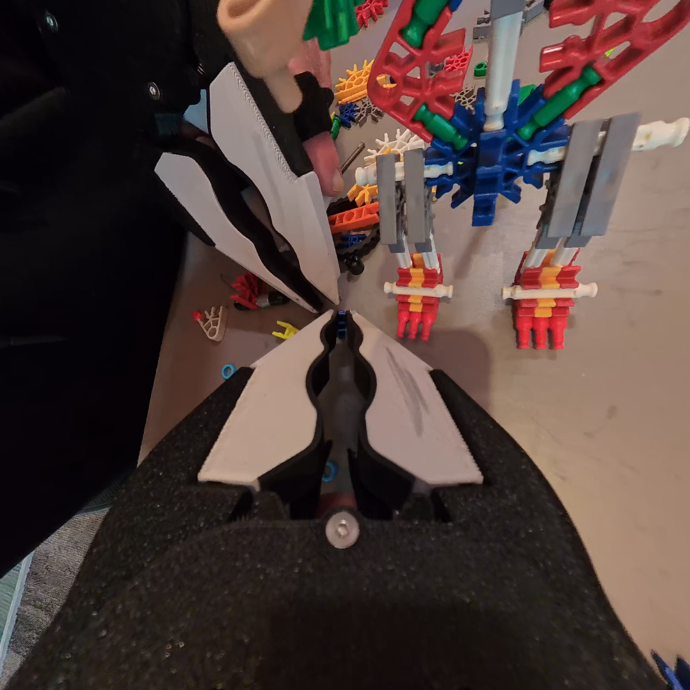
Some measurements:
(1) How far is pixel (65,508) from the built model located at (492,156) (centimetres)?
Solution: About 30.1 centimeters
(2) What depth does the camera see pixel (328,452) at (centimetres)?
Solution: About 15.0 centimeters
(3) quick q: the built model located at (492,156) under 20 centimeters from the cam? Answer yes or no.
Solution: Yes
(4) I'm checking: pixel (203,260) further than 50 centimeters from the camera? Answer yes or no.
Solution: No
(5) How far does the camera sit from pixel (354,205) (centimetres)?
Solution: About 18.4 centimeters
(6) what depth is pixel (308,367) at
Report lengths in centimetres.
Solution: About 9.6 centimeters
(7) Give me the range from the camera to pixel (65,508). Report lengths in centimetres.
Solution: About 19.3 centimeters
(8) Pixel (119,317): more than 45 centimeters from the lens or not? Answer yes or no.
Solution: No
